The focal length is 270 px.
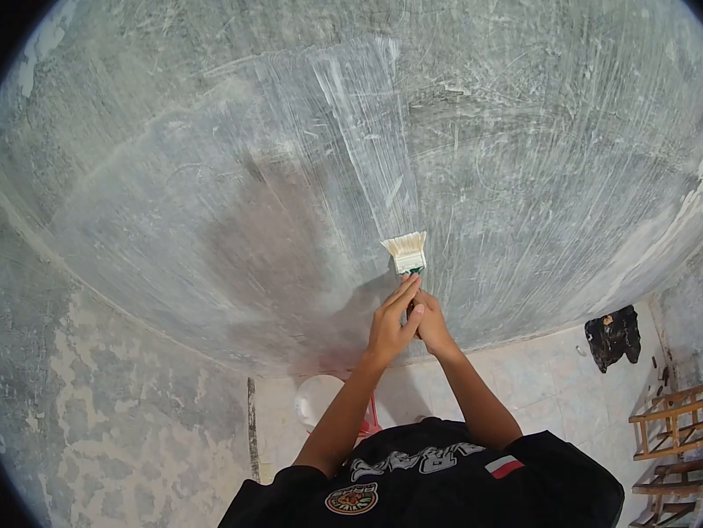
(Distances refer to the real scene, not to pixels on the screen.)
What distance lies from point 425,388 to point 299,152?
4.519 ft

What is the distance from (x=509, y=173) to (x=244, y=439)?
1650mm

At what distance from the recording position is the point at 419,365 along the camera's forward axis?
1.385 meters

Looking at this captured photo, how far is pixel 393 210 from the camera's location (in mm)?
457

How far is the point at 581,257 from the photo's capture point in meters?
0.607

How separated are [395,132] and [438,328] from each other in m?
0.333

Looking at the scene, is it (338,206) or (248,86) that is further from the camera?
(338,206)

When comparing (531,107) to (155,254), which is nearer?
(531,107)

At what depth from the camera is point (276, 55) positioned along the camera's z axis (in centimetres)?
22.8

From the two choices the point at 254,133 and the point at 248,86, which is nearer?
the point at 248,86

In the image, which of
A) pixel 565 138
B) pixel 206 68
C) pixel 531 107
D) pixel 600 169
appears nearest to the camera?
pixel 206 68

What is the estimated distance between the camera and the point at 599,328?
1.200m

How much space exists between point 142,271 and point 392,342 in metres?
0.630

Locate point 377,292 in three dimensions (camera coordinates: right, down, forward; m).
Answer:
(0.066, 0.073, 0.695)

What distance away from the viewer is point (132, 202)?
0.366 metres

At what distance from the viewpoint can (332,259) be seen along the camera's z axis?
22.03 inches

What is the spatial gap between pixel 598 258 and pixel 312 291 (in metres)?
0.912

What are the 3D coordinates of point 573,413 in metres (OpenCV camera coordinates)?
(1.288, 0.870, 0.995)

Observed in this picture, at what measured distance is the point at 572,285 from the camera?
30.13 inches

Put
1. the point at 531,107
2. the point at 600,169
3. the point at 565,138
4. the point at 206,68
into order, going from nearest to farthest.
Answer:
1. the point at 206,68
2. the point at 531,107
3. the point at 565,138
4. the point at 600,169

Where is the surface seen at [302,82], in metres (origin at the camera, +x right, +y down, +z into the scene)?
(-0.061, -0.212, 0.262)

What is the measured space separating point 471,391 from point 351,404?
0.730 feet

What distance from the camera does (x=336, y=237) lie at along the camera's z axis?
0.504m
